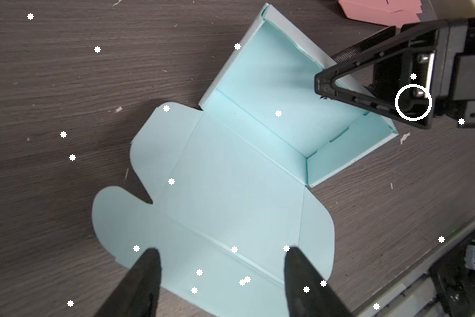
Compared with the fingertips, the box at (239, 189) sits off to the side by 0.021 meters right.
